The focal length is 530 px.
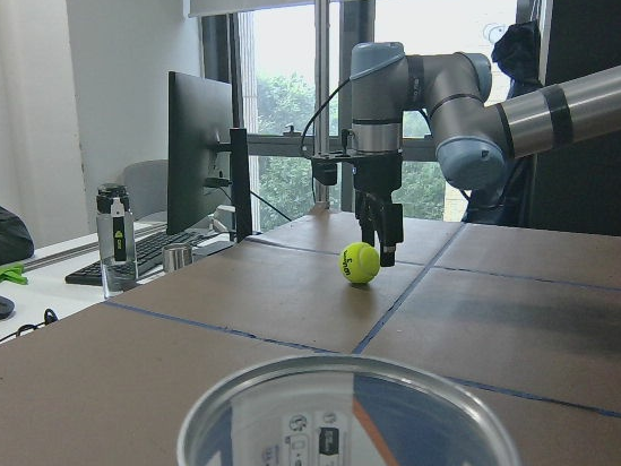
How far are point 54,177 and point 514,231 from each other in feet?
6.36

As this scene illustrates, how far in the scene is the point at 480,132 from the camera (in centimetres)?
64.1

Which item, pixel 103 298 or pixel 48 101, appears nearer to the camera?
pixel 103 298

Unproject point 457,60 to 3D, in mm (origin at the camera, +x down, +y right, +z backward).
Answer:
(-227, 193, -701)

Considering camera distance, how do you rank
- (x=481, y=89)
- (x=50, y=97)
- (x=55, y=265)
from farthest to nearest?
1. (x=50, y=97)
2. (x=55, y=265)
3. (x=481, y=89)

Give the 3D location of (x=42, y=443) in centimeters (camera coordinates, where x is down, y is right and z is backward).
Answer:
(18.3, -23.3, -44.8)

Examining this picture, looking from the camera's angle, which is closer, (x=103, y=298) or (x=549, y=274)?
(x=549, y=274)

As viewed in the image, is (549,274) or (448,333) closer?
(448,333)

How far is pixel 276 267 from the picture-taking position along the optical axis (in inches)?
37.35

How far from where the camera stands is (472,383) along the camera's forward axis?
55.6 cm

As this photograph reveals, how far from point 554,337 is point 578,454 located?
0.24m

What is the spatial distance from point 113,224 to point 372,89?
1.868 ft

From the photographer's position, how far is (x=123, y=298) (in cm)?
79.9

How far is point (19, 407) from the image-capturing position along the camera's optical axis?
1.646 ft

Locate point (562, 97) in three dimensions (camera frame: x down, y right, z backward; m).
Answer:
(-0.159, 0.296, -0.628)

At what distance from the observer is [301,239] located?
1.16m

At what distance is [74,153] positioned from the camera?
7.317 feet

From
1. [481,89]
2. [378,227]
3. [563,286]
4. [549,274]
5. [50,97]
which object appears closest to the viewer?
[481,89]

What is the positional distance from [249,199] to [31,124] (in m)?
1.51

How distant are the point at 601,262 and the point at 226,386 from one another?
3.267 ft

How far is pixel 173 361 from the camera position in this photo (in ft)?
1.96

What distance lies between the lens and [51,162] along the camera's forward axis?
2.29 metres
